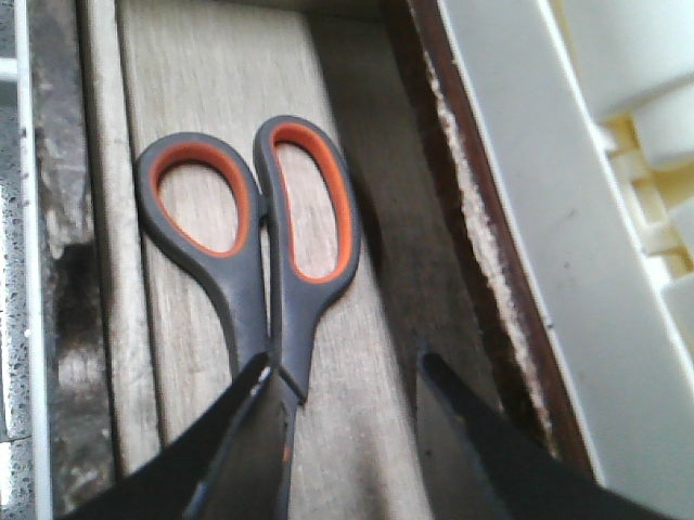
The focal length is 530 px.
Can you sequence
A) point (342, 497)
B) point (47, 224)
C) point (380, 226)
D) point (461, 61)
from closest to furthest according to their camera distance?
point (47, 224), point (461, 61), point (342, 497), point (380, 226)

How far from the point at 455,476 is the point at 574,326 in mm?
42

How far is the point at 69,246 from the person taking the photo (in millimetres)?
105

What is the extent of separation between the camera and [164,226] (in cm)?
16.7

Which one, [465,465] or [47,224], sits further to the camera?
[47,224]

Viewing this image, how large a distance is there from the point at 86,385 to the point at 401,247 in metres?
0.134

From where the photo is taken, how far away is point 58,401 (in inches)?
4.15

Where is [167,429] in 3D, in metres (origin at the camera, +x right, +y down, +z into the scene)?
(-0.052, 0.051, 0.151)

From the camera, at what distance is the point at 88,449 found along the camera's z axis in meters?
0.099

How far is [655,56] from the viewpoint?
0.098m

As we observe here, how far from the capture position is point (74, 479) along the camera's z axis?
93 mm

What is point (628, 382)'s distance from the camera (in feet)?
0.337

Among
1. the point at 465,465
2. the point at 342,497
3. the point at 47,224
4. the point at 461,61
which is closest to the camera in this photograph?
the point at 465,465

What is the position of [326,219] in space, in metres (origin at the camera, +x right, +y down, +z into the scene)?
(-0.009, -0.011, 0.204)

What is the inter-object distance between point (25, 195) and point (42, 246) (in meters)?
0.014

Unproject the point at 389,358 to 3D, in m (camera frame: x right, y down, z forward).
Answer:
(0.014, 0.040, 0.196)

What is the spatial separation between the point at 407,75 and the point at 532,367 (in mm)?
82

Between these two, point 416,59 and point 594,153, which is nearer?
point 594,153

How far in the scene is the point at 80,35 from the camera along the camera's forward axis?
137 mm

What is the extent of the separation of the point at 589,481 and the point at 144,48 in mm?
198

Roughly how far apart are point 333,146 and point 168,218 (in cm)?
7.0

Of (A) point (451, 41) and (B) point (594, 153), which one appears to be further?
(A) point (451, 41)

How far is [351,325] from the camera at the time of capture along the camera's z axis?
0.194 metres
